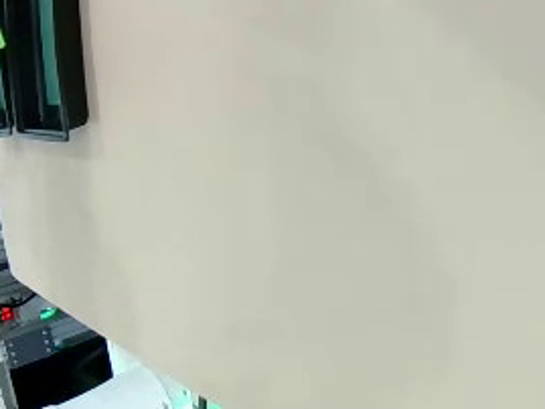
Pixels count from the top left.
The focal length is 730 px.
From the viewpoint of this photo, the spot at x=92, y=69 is 0.660 m away.
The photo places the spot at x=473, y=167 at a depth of 0.352 m.
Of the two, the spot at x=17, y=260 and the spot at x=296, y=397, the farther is the spot at x=17, y=260.
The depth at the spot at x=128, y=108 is 0.618 m.
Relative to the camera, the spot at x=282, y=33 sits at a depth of 0.443 m.
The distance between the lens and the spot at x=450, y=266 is 0.377 m.
